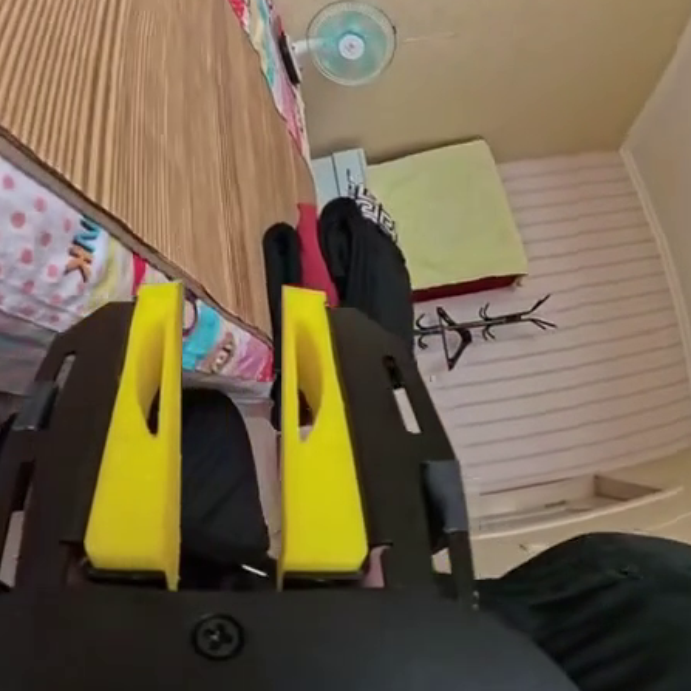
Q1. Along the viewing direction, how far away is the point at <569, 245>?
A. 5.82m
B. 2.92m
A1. B

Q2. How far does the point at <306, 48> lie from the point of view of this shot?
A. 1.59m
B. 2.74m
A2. A

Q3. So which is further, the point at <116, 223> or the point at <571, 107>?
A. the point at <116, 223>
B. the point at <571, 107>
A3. B

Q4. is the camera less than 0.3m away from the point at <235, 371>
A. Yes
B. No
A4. B

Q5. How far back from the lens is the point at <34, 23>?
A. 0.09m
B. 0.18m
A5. B

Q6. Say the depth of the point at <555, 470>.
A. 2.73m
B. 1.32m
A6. A

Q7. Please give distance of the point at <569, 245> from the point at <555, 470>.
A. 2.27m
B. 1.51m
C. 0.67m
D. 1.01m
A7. B

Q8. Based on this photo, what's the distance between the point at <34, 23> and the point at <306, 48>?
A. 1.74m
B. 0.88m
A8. A

